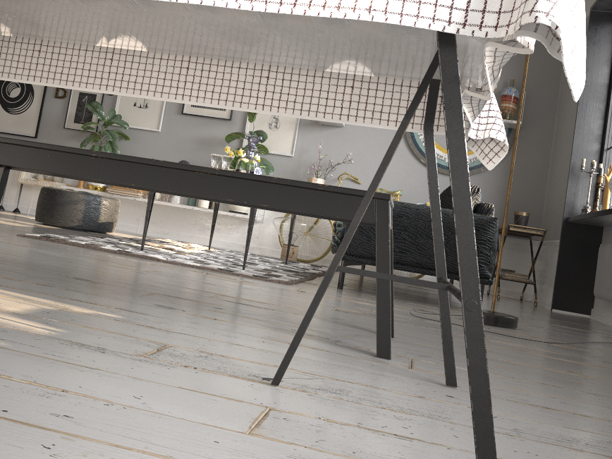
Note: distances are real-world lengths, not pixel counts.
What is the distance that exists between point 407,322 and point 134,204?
192 inches

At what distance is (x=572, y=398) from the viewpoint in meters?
1.65

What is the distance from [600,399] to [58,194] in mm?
4801

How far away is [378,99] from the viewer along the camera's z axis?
1.64 meters

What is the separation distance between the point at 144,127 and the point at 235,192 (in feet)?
17.7

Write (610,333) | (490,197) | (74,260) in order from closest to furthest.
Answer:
(74,260) < (610,333) < (490,197)

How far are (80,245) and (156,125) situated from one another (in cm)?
339

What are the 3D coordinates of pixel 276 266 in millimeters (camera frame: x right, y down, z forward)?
(-232, 281, 4849)

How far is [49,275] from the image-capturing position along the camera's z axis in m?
2.29

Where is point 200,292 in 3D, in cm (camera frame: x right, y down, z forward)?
(-43, 25, 256)

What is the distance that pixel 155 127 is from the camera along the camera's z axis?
691 centimetres

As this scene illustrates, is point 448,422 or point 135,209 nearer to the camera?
point 448,422

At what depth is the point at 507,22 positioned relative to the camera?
801mm

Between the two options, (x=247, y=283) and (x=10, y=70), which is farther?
(x=247, y=283)

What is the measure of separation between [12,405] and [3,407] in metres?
0.02

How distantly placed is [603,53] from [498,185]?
1.60m

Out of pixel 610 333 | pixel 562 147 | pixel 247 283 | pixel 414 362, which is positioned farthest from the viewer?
pixel 562 147

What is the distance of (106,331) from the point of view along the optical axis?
1492mm

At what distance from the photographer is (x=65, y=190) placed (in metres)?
5.43

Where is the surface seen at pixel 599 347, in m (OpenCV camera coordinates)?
(1.37, 0.55, 3.00)

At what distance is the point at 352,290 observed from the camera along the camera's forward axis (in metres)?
3.94

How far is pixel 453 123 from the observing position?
0.85 metres

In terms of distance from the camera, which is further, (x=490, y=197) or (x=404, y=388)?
(x=490, y=197)
